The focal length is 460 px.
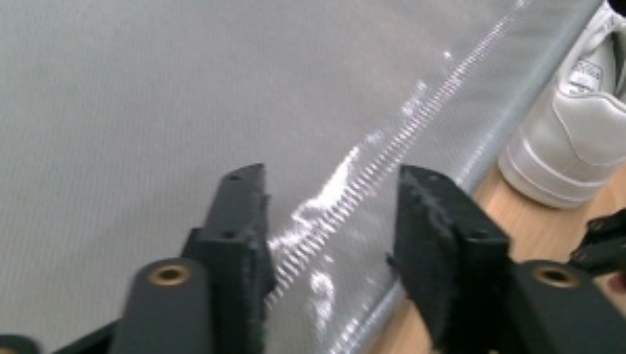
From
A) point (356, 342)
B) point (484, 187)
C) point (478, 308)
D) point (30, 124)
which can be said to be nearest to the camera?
point (478, 308)

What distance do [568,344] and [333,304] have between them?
57mm

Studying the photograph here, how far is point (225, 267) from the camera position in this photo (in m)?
0.075

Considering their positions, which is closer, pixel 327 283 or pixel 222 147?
pixel 327 283

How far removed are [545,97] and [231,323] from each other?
34.6 cm

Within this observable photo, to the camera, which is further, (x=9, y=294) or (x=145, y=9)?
(x=145, y=9)

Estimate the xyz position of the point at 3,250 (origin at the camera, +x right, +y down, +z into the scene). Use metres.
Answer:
(-0.077, 0.018, 0.108)

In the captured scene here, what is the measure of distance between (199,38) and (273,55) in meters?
0.029

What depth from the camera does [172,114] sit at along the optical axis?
15.3 centimetres

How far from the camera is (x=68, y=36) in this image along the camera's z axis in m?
0.161

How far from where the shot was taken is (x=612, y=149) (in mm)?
329

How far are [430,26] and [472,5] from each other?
2.6 cm

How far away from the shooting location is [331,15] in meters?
0.191

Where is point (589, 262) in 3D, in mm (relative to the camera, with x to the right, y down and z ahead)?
(158, 50, 267)

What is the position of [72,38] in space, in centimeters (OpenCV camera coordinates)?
(-8.7, -5.0, 16.1)

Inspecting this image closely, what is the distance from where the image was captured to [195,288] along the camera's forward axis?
2.67 inches

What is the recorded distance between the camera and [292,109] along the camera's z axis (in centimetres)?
16.6

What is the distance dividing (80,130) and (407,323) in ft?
0.814

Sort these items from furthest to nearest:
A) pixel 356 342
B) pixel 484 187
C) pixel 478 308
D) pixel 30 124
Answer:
1. pixel 484 187
2. pixel 30 124
3. pixel 356 342
4. pixel 478 308

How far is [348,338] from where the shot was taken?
101mm

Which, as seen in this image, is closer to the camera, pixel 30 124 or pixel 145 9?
pixel 30 124

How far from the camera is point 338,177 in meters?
0.147

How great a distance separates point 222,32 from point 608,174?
1.031 feet
